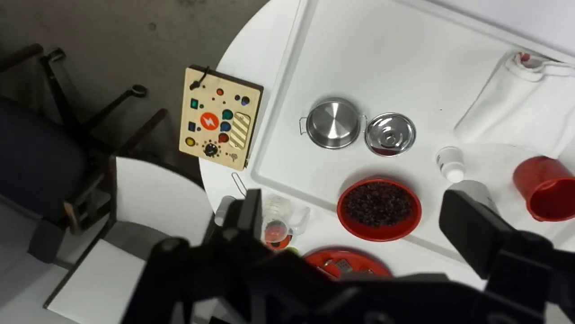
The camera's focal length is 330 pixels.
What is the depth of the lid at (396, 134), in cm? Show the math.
True size ≈ 9.2 cm
Edge pixels: (365, 134), (415, 134)
Size in pixels = 415 - 365 = 50 px
Depth = focal length · true size / size in pixels = 330 · 9.2 / 50 = 60.7 cm
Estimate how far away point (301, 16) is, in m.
0.547
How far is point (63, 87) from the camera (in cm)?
188.2
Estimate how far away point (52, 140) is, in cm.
134.6
